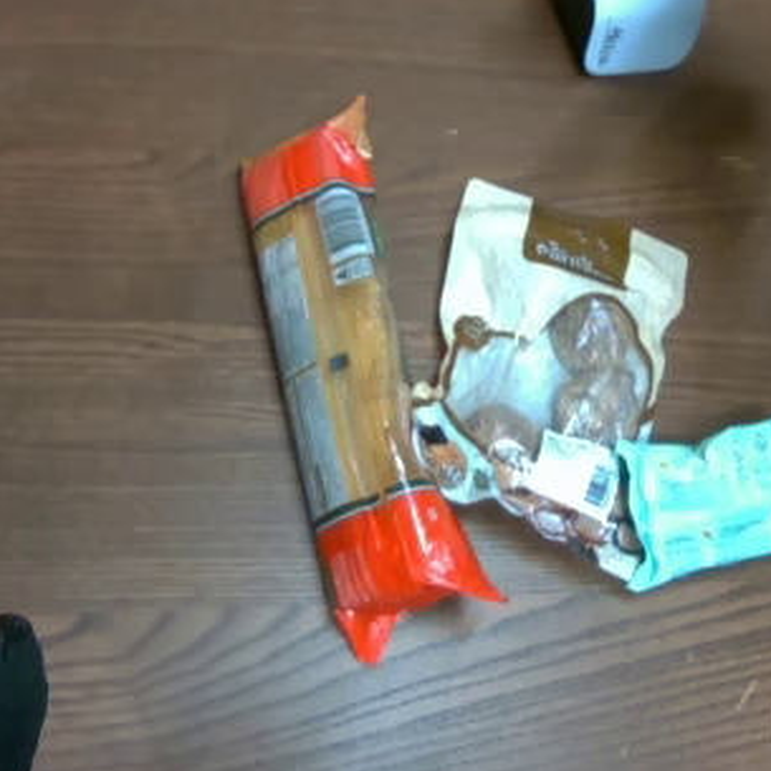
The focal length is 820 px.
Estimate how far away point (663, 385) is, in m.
0.512
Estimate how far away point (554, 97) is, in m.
0.592
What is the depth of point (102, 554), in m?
0.411
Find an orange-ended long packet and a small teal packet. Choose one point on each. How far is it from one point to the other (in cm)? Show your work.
Orange-ended long packet: at (393, 542), depth ~ 38.9 cm
Small teal packet: at (714, 494), depth ~ 45.8 cm
Difference across the image ~ 17.4 cm
Depth difference = 45.8 - 38.9 = 6.9 cm
Total distance = sqrt(difference across the image**2 + depth difference**2) = sqrt(17.4**2 + 6.9**2) = 18.7 cm
